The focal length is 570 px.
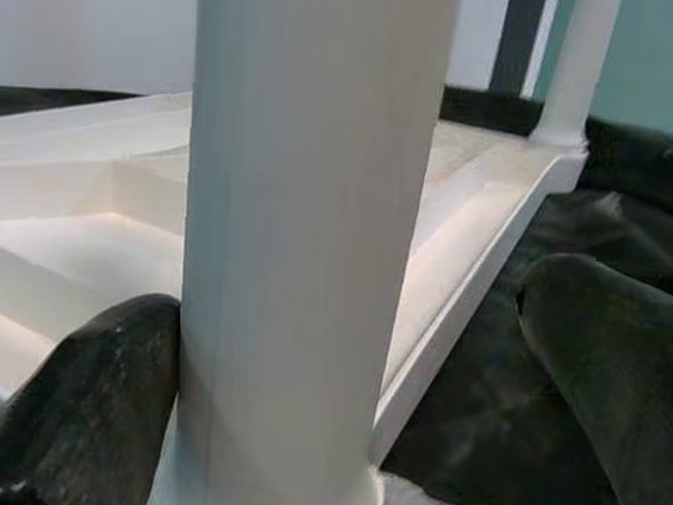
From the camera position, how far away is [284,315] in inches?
3.23

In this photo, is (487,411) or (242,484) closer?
(242,484)

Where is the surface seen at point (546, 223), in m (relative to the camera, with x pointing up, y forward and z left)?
(0.021, 0.407, -0.149)

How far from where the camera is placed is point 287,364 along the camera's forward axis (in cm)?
8.5

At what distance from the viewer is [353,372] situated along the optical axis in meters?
0.09

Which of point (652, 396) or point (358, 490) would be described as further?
point (358, 490)

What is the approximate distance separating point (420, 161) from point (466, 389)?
0.14 meters

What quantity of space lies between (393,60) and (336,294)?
33 mm

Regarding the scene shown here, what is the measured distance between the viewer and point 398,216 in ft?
0.28

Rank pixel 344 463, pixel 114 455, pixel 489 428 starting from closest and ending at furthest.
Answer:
pixel 114 455
pixel 344 463
pixel 489 428

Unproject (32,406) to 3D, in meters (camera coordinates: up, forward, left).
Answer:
(-0.017, 0.060, 0.033)

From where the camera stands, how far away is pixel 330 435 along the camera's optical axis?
0.296 ft

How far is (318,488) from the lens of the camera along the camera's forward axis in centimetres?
9.2

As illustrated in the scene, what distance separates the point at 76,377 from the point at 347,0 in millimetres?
56

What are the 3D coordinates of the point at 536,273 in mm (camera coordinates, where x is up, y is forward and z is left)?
(-3, 95, -33)

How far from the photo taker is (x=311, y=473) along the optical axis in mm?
91

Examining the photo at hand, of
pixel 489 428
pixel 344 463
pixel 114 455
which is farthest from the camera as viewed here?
pixel 489 428

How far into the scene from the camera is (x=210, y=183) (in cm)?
7.7

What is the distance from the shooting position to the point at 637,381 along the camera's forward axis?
0.07 meters

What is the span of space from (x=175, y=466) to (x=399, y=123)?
0.07 m

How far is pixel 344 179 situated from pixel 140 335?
35 mm
